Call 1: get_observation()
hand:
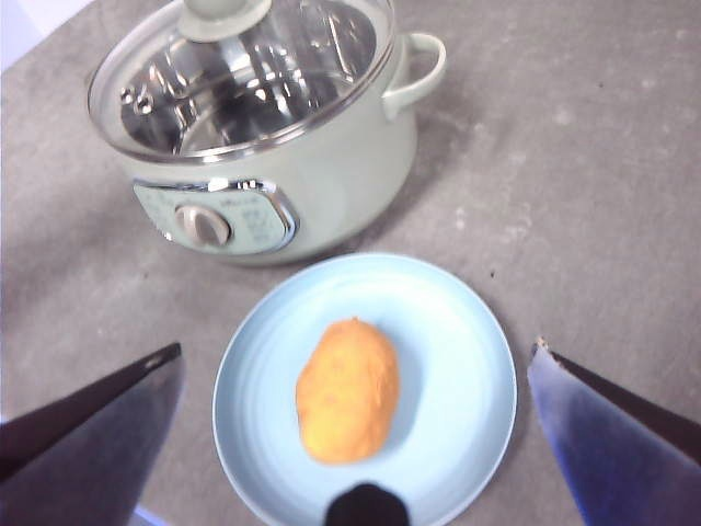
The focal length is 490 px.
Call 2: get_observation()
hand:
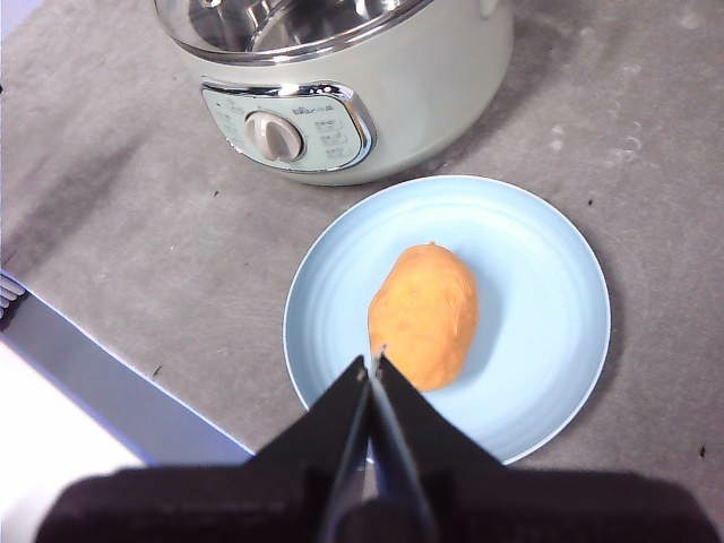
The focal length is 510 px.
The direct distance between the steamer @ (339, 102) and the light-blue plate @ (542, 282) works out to 17 cm.
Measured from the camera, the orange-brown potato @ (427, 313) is 29 cm away.
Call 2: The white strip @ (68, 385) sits 41 cm from the camera.
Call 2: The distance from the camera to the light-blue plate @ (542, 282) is 33 cm.
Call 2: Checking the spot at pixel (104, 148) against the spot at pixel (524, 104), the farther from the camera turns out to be the spot at pixel (104, 148).
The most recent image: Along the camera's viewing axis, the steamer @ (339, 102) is 31 cm out.
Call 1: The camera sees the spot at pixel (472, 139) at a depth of 47 cm.
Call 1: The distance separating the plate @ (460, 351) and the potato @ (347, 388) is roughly 9 cm.
